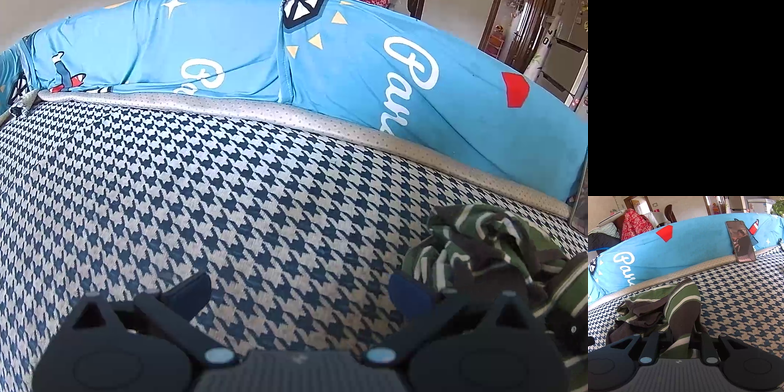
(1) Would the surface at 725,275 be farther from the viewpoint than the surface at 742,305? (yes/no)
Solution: yes
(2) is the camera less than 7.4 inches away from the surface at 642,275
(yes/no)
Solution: no
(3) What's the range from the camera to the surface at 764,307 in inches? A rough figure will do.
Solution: 8 inches
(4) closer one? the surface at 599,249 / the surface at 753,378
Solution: the surface at 753,378
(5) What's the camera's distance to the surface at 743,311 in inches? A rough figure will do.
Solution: 9 inches
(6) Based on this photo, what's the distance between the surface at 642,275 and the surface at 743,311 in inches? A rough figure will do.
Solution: 14 inches
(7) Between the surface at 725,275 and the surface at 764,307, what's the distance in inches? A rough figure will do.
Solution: 6 inches
